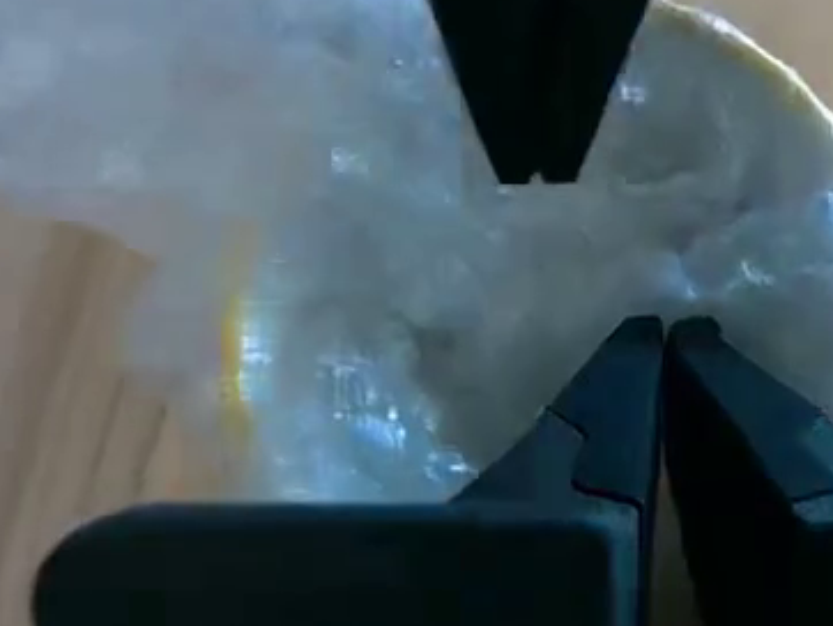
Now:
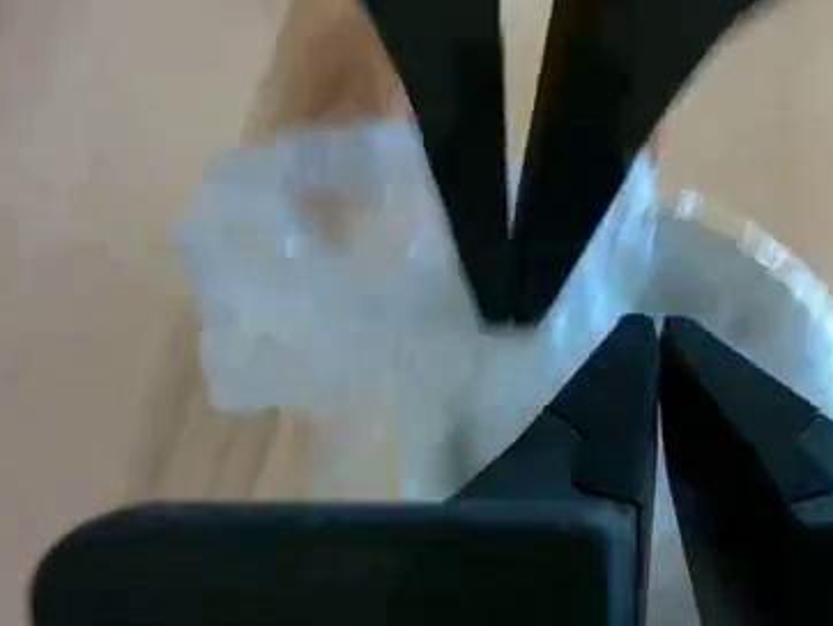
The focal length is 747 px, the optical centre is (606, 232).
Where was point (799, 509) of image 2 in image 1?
on the gripper
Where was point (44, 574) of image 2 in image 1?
on the gripper
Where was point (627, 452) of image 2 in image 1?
on the gripper
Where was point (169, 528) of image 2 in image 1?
on the gripper
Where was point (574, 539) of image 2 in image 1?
on the gripper
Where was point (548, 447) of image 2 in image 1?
on the gripper
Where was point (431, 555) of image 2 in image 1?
on the gripper
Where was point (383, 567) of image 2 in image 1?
on the gripper
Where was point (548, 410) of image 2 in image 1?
on the gripper
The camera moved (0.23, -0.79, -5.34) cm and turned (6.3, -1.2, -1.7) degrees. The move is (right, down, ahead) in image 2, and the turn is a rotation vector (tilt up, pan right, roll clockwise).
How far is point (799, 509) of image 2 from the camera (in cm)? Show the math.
Match in image 1: it moves with the camera, so can't triangulate
Estimated depth ≈ 5.6 cm
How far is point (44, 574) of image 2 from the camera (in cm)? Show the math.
Match in image 1: it moves with the camera, so can't triangulate
Estimated depth ≈ 3.5 cm
